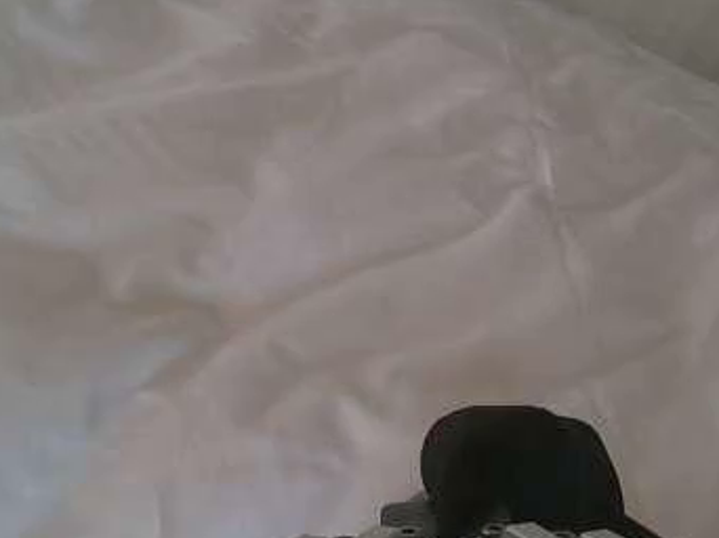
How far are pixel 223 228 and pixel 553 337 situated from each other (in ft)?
0.62

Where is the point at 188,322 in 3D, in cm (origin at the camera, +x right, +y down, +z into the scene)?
(-7.4, 2.4, 36.4)

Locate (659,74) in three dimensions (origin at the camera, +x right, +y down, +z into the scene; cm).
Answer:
(44.2, -28.6, 122.5)

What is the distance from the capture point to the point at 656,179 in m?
0.79

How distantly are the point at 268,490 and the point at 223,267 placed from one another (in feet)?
0.49

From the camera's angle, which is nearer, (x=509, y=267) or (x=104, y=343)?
(x=104, y=343)

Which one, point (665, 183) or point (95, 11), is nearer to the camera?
point (95, 11)

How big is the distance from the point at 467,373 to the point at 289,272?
0.10m

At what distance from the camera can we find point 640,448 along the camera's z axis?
1.301 ft

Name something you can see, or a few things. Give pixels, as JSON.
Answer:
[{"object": "T-shirt", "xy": [526, 469]}]

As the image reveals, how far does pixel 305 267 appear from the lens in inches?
17.10

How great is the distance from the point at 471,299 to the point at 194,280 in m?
0.15

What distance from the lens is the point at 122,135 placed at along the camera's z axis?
1.486 ft

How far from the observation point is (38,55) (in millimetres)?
496

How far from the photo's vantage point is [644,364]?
47.1cm

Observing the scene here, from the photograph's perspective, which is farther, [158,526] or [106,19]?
[106,19]

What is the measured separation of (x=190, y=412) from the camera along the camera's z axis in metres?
0.31

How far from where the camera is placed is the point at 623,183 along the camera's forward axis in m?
0.73
